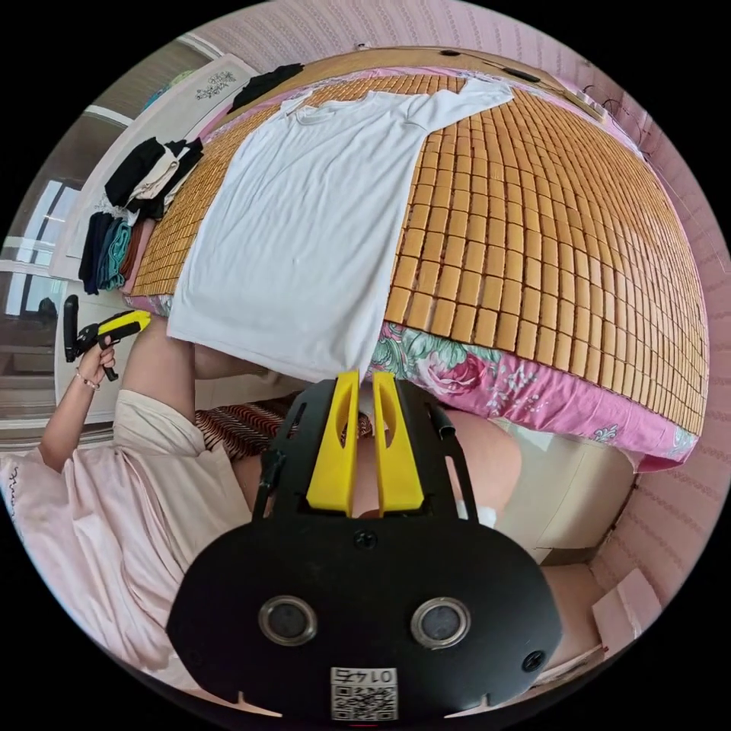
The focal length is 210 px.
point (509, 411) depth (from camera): 21.3 centimeters
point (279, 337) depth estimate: 27.9 centimeters
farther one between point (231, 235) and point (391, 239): Point (231, 235)
